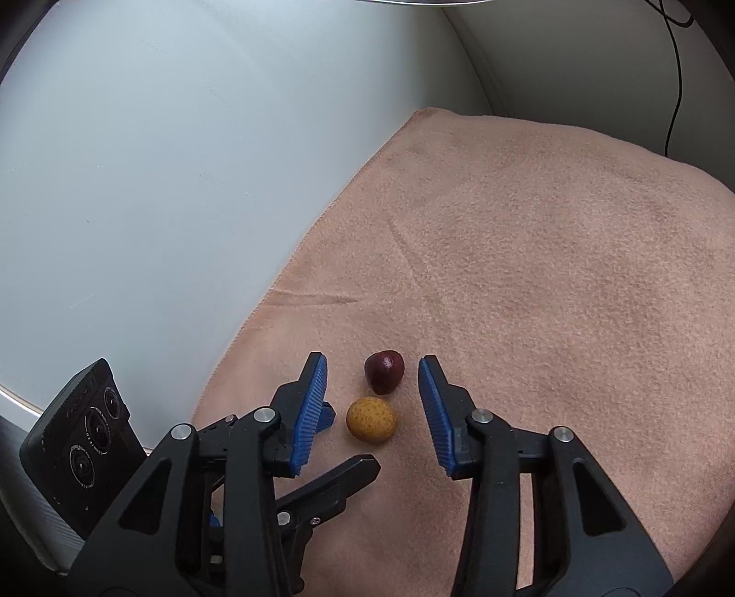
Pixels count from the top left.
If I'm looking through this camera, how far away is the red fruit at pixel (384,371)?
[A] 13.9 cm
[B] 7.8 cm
A
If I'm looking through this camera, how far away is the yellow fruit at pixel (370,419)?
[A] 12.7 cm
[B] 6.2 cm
A
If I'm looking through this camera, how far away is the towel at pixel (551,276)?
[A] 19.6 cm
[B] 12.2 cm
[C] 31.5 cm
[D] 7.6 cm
B
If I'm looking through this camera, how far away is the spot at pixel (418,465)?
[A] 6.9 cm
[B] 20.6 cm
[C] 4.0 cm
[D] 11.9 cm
D
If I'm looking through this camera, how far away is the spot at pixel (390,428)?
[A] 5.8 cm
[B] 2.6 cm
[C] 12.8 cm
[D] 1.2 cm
C
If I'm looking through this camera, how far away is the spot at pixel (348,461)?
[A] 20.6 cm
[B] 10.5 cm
B
